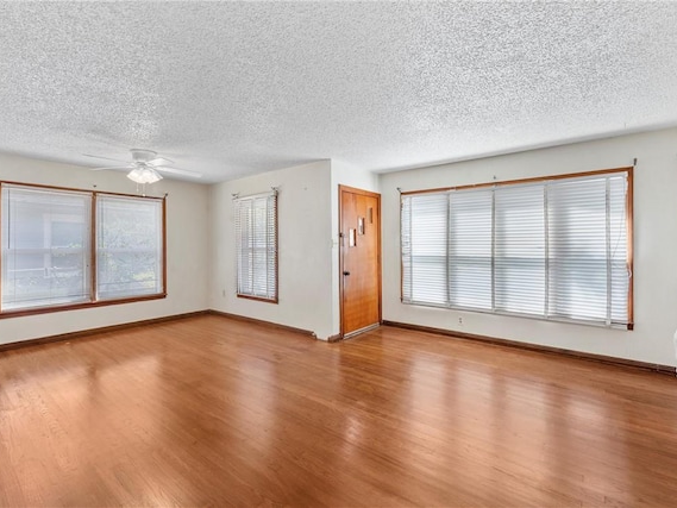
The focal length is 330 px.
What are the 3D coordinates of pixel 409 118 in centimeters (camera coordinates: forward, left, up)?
(307, -67, 128)

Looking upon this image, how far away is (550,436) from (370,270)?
11.0 feet

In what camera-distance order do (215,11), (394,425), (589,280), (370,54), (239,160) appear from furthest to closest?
(239,160), (589,280), (394,425), (370,54), (215,11)

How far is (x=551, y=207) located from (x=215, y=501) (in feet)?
14.3

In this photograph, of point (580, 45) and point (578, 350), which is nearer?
point (580, 45)

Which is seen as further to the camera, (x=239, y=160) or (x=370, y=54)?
(x=239, y=160)

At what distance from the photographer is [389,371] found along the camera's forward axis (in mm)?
3466

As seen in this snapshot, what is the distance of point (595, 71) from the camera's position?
2.22m

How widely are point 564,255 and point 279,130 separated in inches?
142

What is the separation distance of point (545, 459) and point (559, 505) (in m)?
0.39

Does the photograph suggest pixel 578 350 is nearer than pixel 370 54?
No

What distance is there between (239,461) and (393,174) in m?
4.49

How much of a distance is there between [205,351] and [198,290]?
8.37 feet

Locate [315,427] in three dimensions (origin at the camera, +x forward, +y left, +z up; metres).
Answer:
(2.42, 0.17, -1.29)

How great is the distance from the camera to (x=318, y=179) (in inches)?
186

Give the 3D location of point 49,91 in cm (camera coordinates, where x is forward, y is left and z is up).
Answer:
(253, 221, 125)

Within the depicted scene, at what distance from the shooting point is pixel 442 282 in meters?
4.88

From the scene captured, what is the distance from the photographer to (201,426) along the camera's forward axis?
2459 millimetres

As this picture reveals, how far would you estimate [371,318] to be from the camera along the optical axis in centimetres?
530

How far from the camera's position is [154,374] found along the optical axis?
11.4ft

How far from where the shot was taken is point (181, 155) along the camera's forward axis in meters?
4.36

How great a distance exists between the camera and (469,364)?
364cm

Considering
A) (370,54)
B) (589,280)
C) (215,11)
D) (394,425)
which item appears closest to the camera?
(215,11)
